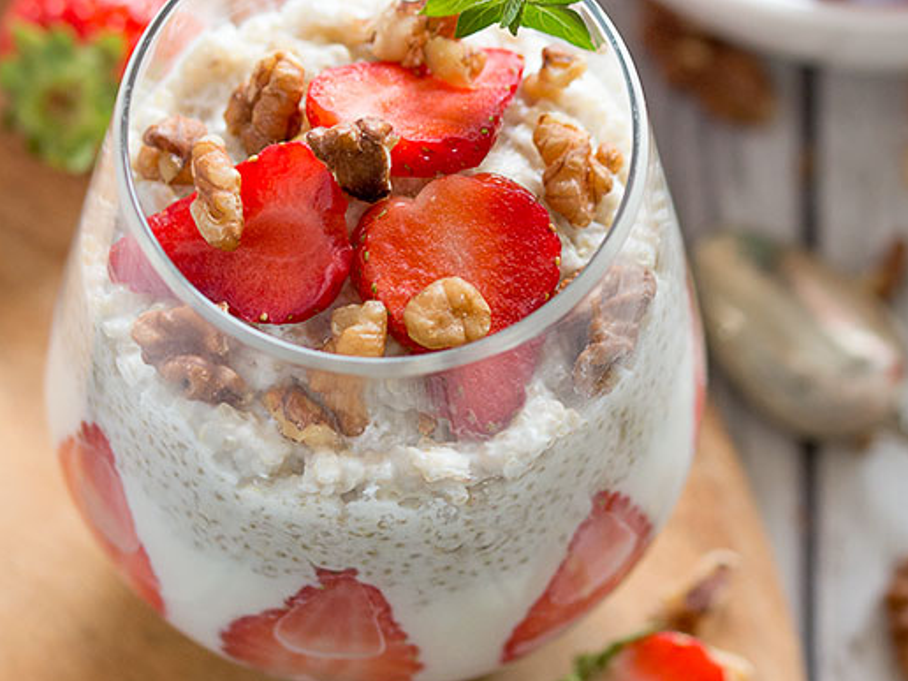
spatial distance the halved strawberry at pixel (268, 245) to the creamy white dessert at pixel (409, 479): 36 mm
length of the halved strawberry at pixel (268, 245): 31 mm
